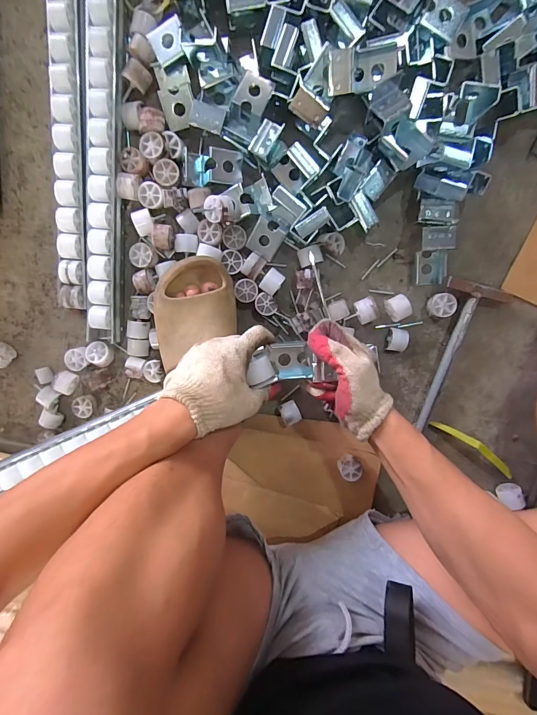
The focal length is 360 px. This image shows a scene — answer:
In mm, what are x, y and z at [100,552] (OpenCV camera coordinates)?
(-106, 122, 222)

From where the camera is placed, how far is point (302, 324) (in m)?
0.527

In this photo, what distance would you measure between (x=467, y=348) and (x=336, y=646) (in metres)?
0.422

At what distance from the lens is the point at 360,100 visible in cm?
48.9

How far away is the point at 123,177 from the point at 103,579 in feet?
1.611

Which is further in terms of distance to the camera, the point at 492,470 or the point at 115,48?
the point at 492,470

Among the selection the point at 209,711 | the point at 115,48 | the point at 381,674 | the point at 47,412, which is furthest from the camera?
the point at 47,412

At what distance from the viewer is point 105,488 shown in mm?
297

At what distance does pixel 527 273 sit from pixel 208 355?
48.5 cm

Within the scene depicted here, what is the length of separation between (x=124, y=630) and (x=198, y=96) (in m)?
0.585

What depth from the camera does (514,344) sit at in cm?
55.7

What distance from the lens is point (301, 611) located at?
0.405m

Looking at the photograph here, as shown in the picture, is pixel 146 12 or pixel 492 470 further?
pixel 492 470

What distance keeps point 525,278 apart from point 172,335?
520 mm

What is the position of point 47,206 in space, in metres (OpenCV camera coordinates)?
(-0.337, -0.230, 0.528)

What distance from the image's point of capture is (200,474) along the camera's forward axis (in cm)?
34.0

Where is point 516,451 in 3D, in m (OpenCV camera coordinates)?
(0.393, 0.150, 0.580)

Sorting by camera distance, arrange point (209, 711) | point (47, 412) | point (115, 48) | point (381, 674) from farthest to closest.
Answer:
point (47, 412) > point (115, 48) > point (381, 674) > point (209, 711)

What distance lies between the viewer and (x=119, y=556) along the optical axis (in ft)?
0.730

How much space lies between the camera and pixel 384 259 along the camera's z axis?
20.92 inches

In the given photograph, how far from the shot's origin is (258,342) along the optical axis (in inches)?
15.89

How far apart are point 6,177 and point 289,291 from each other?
1.490 feet

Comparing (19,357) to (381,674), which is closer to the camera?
(381,674)
